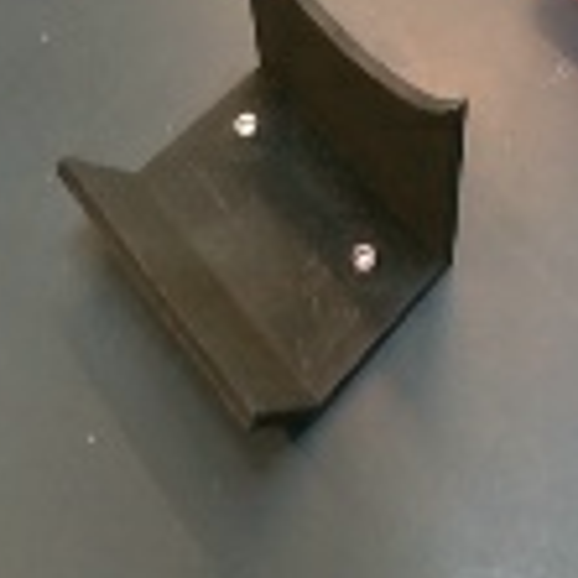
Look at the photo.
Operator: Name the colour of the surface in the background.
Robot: Grey
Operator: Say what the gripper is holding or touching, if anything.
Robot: Nothing that can be seen
Operator: Tell me the distance from the camera to the fixture @ 278,242. Tell me briefly.
Robot: Somewhere near 34.3 centimetres.
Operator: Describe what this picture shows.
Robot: A dark, bracket-like part with a tall curved-edge wall, a lower slanted lip and two shiny round spots on its base sits on a plain grey surface.
